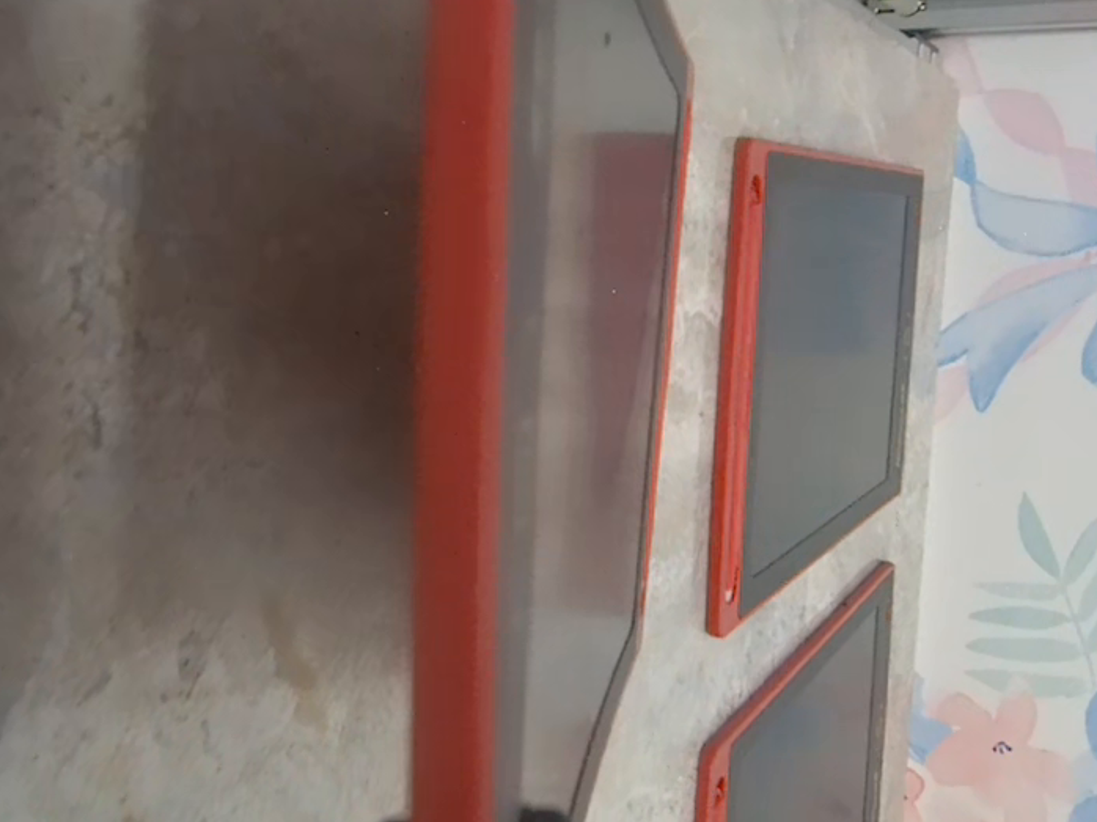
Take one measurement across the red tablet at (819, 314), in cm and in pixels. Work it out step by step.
Physical size: about 14.2 cm
Opposite edges: (802, 569), (830, 155)
Size in the image = sqrt((830 - 802)^2 + (569 - 155)^2) = 415 px
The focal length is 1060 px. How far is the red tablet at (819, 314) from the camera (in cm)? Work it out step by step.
Depth = focal length * physical size / size in the image = 1060 * 14.2 / 415 = 36.3 cm
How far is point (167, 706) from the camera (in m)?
0.15
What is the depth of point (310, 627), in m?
0.18
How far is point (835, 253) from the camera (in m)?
0.39
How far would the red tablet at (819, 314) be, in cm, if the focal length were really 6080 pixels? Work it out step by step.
Depth = focal length * physical size / size in the image = 6080 * 14.2 / 415 = 208.0 cm
